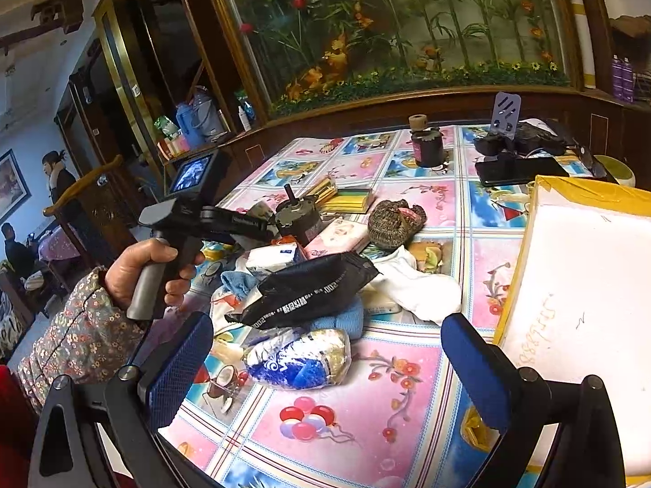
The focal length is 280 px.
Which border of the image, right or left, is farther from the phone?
left
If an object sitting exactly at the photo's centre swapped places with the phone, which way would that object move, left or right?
right
